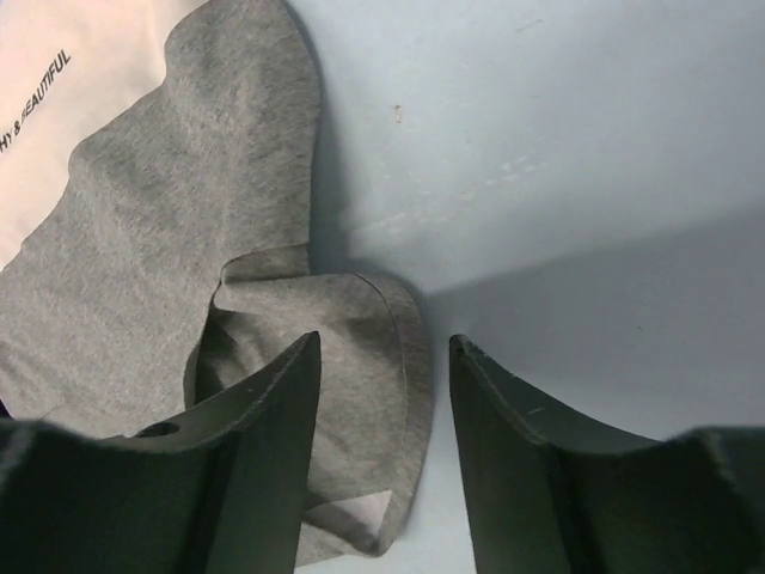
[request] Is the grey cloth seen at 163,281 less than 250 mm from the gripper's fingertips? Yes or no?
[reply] yes
